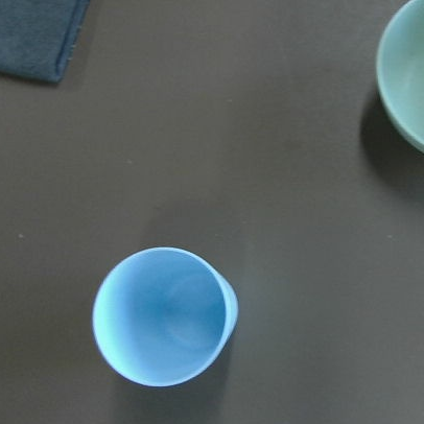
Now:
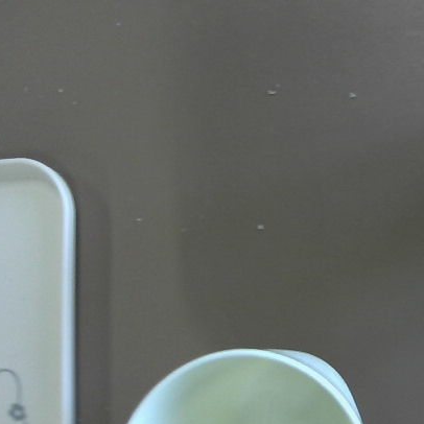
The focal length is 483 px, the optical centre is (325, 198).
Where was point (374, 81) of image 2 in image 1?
[37, 230]
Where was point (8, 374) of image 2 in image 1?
out of view
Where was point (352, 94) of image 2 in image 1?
[19, 235]
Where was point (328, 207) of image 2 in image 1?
out of view
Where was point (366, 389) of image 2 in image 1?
out of view
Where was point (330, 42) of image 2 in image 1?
[18, 192]
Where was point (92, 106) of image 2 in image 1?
out of view
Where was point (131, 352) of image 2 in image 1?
out of view
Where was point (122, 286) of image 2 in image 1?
out of view
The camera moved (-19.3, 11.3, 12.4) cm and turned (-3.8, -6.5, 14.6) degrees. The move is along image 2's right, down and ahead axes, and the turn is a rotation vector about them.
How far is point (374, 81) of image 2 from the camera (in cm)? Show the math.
In image 1: (37, 230)
Lens distortion: small
Corrected for the turn = (37, 230) rotated by (3.8, 6.5, -14.6) degrees = (120, 258)
Disparity in x = 120 - 374 = -254 px
Pixels from centre = 120 - 325 = -205 px
Depth = (focal length × move right - pixels from centre × move ahead) / disparity = (483 × (-19.3) - (-205) × 12.4) / (-254) = (-9321.9 - (-2542)) / (-254) = -6779.9 / (-254) = 26.7 cm
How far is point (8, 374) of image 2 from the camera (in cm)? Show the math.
In image 1: out of view, so can't triangulate
Depth by eye ≈ 28.0 cm
